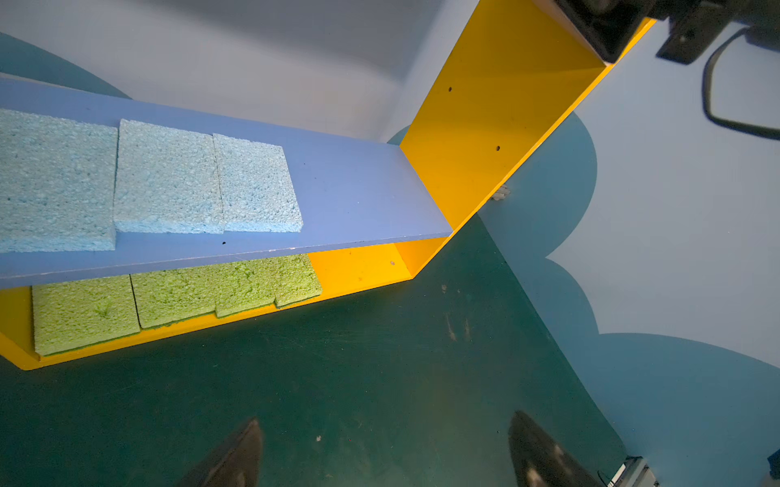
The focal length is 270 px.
Input: If the camera had to face the newest sponge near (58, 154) squarely, which way would it rotate, right or left?
(A) left (B) right
Output: (A)
Input: If this photo were cropped to just its left half, would most of the newest sponge survive the crop?
(A) no (B) yes
Output: (B)
